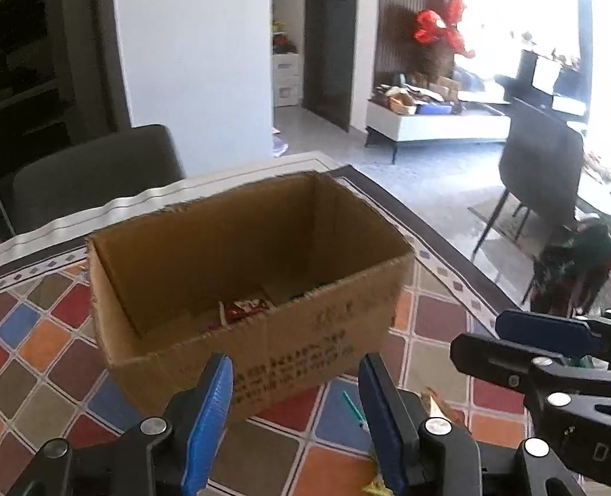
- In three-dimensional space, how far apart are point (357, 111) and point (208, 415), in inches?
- Straight line: 114.7 inches.
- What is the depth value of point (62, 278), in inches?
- The depth is 16.7 inches.
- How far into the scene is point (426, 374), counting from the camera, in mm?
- 331 millimetres from the camera.
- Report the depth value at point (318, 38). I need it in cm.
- 306.9 centimetres or so.
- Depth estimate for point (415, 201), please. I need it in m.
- It's roughly 2.054 metres from the lens.
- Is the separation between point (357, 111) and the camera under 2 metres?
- no
